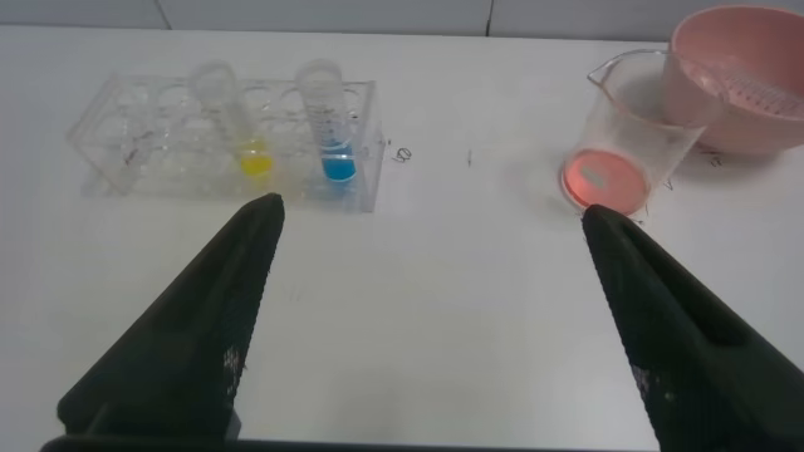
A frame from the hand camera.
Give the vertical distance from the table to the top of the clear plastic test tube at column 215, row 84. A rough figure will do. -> Roughly 12 centimeters.
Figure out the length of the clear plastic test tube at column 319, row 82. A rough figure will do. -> Roughly 10 centimeters.
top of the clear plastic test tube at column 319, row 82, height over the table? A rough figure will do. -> Roughly 12 centimeters.
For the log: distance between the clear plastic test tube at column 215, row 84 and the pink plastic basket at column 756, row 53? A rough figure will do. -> Roughly 48 centimeters.
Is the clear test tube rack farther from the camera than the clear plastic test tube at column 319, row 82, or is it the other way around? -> The clear test tube rack.
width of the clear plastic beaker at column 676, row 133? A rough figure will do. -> Roughly 7 centimeters.
